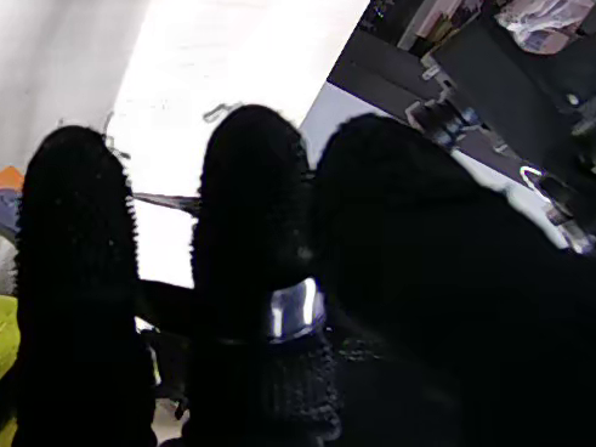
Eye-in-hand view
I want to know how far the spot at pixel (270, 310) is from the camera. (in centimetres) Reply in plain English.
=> Along the camera's viewing axis, the spot at pixel (270, 310) is 9.8 cm out.
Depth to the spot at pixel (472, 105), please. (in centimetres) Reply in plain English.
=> The spot at pixel (472, 105) lies at roughly 19.6 cm from the camera.
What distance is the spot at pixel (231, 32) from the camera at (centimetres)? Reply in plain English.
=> The picture puts the spot at pixel (231, 32) at a depth of 33.2 cm.
